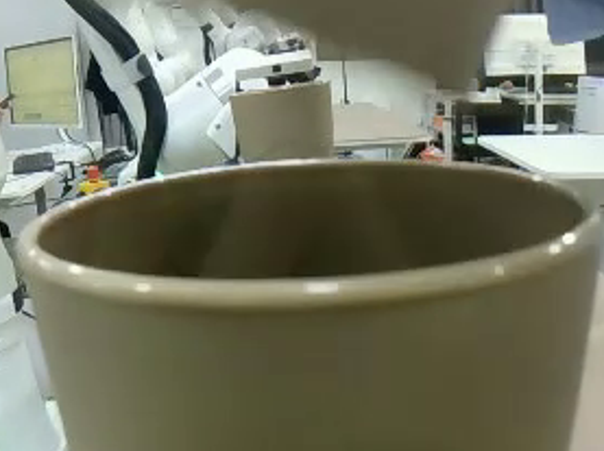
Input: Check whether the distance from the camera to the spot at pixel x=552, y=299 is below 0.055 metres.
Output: No
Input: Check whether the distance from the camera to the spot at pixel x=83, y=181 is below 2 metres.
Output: No
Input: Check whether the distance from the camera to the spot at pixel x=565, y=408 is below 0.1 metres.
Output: Yes
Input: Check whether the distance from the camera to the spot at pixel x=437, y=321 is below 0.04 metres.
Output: No
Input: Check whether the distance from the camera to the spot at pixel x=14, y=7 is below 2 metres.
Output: No
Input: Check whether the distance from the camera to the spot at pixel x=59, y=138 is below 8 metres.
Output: Yes
